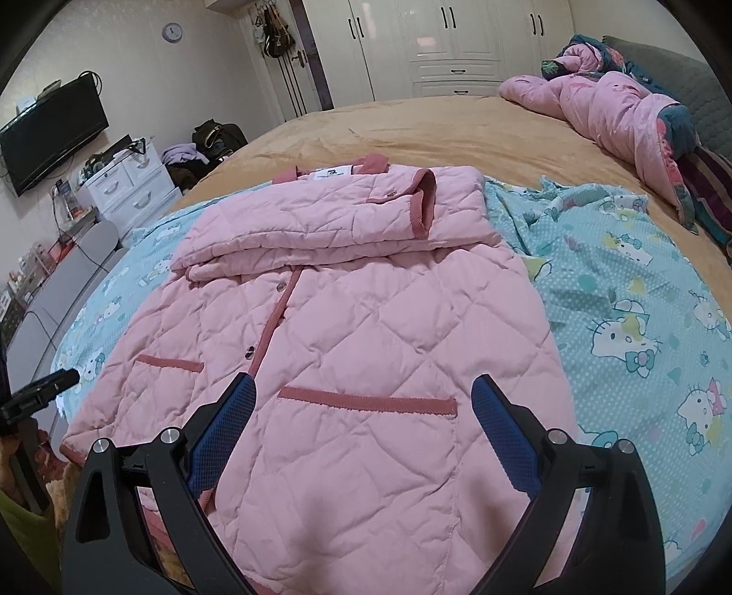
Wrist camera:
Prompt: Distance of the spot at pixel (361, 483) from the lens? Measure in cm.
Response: Somewhere near 15.7 cm.

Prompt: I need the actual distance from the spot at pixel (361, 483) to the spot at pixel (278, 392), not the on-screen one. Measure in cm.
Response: Approximately 10.9 cm.

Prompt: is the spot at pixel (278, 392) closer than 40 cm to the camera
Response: yes

